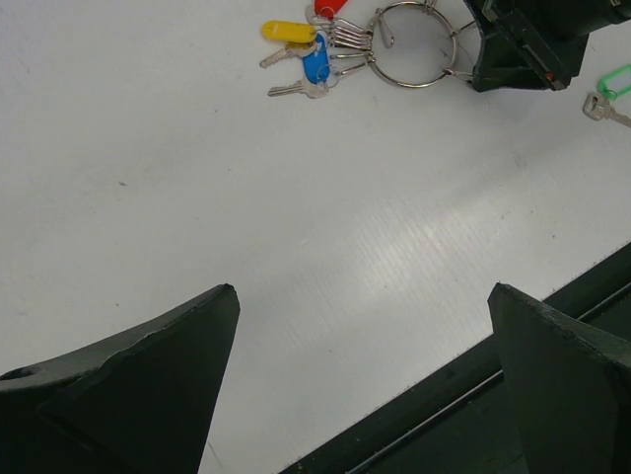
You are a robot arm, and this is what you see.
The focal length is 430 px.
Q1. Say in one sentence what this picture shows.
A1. A gripper's dark jaws are over a pale surface with a metal ring of tagged keys, a black object and a separate key near the top.

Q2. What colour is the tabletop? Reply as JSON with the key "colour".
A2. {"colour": "white"}

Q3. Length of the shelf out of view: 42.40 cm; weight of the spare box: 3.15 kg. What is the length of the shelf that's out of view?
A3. The shelf is 42.40 cm long.

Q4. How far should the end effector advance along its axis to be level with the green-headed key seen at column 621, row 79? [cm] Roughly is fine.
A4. 29 centimetres.

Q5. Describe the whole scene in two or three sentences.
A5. A pale, slightly marked surface fills most of the view, with a dark green area beyond its edge at the lower right. Along the top are a metal ring holding keys with coloured tags, a black object, and another key with a green tag at the right. Two dark gripper fingers reach in from the lower corners.

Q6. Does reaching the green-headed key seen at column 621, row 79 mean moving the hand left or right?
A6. Right.

